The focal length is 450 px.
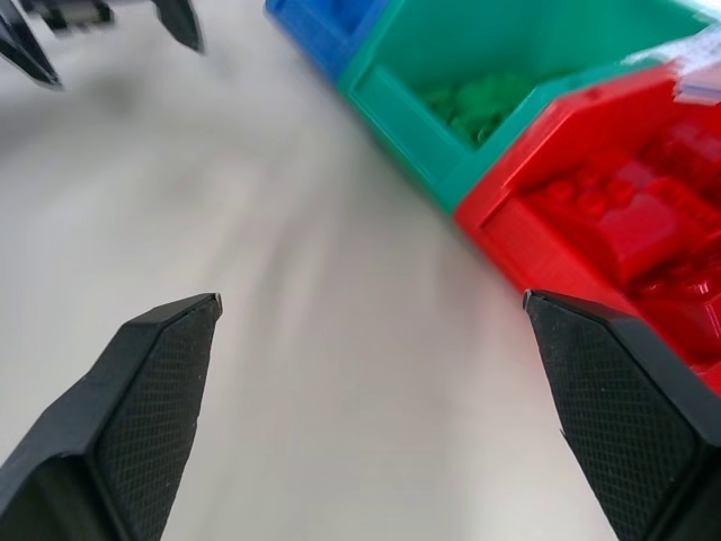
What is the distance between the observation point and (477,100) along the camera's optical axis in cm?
28.2

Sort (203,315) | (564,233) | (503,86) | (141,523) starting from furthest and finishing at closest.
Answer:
(503,86) > (564,233) > (203,315) > (141,523)

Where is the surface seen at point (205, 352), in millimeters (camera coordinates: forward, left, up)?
(92, 31, -17)

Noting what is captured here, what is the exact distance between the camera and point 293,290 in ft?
0.738

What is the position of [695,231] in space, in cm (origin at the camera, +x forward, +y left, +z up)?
(18.9, -14.6, 1.6)

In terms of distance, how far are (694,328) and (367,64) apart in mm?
204

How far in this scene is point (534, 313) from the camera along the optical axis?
9.8cm

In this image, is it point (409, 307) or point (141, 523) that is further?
point (409, 307)

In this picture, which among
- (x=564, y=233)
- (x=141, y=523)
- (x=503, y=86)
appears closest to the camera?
(x=141, y=523)

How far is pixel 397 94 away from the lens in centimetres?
24.2

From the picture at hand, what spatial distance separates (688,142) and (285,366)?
243 millimetres

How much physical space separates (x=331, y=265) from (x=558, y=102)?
129 millimetres

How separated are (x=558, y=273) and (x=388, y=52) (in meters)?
0.158

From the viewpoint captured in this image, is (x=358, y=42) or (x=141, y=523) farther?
(x=358, y=42)

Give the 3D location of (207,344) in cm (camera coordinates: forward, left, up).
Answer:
(9.4, 3.1, -1.6)

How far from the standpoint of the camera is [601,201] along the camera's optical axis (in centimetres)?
19.6

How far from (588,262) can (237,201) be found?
0.188 metres

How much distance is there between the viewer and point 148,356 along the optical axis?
6.7 centimetres

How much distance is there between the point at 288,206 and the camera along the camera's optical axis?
0.260m

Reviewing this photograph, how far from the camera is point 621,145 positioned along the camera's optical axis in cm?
22.9

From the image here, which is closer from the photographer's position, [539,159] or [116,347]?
[116,347]

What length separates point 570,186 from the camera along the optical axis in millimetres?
206

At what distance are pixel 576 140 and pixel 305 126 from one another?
174mm
